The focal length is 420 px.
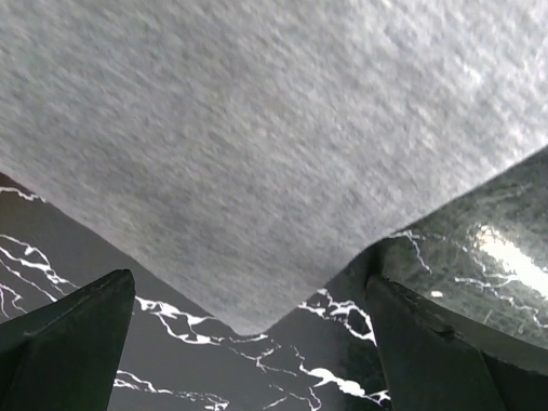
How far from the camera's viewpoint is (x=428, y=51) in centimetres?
9.5

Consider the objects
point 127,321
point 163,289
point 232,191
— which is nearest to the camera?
point 232,191

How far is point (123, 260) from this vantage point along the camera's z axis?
153 millimetres

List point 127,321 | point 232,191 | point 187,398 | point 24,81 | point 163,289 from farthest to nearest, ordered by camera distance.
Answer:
point 187,398 > point 163,289 > point 127,321 > point 232,191 > point 24,81

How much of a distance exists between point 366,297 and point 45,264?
0.122 m

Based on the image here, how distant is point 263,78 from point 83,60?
41 mm

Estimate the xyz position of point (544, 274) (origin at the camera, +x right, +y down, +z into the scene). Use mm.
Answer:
(92, 23, 145)

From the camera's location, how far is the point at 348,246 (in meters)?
0.127

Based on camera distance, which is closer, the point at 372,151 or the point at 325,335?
the point at 372,151

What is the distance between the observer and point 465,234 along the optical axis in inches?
5.43

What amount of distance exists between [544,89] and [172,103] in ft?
0.280

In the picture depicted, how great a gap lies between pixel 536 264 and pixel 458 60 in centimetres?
8.4

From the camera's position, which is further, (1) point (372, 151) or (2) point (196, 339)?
(2) point (196, 339)

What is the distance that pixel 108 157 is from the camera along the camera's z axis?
10.6 cm

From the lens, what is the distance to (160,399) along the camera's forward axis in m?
0.202

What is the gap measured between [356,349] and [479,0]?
130 mm

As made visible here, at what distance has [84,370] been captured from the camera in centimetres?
10.2

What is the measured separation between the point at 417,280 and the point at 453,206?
0.032 meters

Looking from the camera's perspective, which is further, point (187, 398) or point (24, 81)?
point (187, 398)

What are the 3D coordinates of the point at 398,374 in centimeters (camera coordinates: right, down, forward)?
(3.5, 4.8, 11.8)

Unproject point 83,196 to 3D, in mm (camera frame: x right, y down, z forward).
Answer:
(-52, -3, 112)

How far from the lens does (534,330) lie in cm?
15.9

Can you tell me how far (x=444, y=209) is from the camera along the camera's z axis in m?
0.133
